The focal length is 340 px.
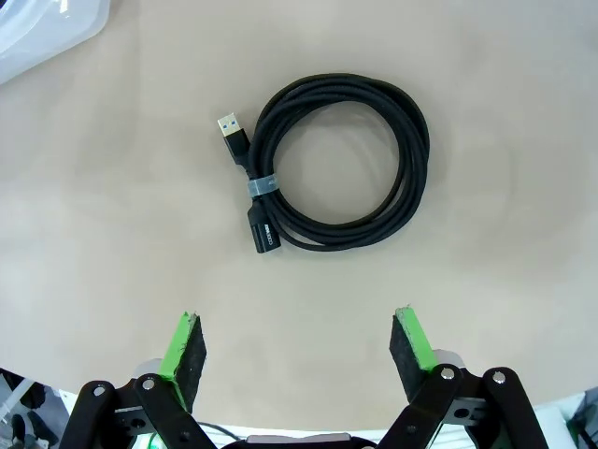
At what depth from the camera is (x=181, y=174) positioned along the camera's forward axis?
237mm

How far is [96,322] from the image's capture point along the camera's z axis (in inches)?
10.86

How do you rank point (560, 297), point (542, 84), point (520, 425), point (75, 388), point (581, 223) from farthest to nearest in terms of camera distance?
point (75, 388) → point (560, 297) → point (581, 223) → point (542, 84) → point (520, 425)

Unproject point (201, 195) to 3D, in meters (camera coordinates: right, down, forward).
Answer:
(-0.070, -0.026, 0.241)

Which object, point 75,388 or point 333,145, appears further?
point 75,388

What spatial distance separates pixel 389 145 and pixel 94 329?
1.010 feet

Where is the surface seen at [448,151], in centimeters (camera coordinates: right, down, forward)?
(11.1, -5.9, 22.8)

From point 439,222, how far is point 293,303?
129 millimetres

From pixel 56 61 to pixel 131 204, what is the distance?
0.15 m

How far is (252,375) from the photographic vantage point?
284mm

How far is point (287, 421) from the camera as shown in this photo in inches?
11.84

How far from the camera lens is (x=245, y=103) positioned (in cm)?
22.3

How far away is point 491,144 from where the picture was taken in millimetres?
225

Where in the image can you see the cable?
(335, 177)

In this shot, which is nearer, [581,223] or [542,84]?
[542,84]

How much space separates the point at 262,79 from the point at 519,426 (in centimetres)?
23.4

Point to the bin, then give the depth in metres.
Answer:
(42, 28), 0.152 metres

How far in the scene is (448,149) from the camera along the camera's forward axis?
22.7 cm

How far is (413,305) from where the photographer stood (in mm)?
262
